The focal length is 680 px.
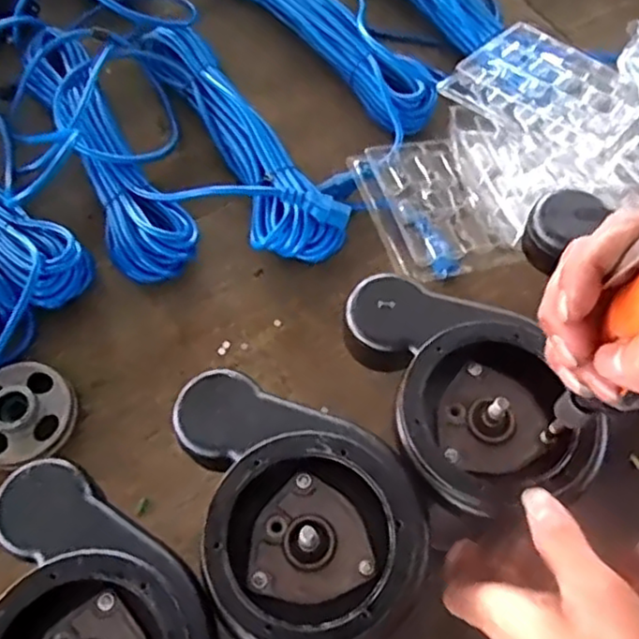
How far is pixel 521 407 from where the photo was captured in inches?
15.84

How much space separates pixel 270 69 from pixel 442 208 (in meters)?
0.31

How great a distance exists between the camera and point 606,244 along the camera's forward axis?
261mm

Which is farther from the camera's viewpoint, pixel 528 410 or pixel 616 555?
pixel 616 555

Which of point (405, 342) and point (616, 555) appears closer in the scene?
point (405, 342)

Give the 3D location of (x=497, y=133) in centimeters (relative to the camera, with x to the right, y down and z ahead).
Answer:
(16.6, -17.4, 63.3)

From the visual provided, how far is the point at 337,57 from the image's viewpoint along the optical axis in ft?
2.48

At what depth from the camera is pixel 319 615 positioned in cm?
35.4

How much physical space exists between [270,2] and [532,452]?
63.3cm

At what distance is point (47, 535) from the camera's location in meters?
0.36

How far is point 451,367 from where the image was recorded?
0.41m

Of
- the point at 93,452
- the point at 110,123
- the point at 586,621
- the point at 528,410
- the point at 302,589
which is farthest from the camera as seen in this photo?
the point at 110,123

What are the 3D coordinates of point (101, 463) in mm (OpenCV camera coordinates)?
(-184, 122, 574)

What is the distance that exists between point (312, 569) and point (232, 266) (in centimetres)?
36.1

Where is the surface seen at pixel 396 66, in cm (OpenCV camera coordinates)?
(8.2, -27.0, 72.3)

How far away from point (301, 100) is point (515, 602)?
601 millimetres

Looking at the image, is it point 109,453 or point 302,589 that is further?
point 109,453

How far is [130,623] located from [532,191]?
454 mm

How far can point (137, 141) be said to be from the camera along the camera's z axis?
2.462 ft

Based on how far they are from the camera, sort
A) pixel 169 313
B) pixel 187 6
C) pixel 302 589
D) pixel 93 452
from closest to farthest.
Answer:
1. pixel 302 589
2. pixel 93 452
3. pixel 169 313
4. pixel 187 6

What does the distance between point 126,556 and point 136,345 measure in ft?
0.97

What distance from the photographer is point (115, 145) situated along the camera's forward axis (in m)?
0.68

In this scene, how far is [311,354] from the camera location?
2.001ft
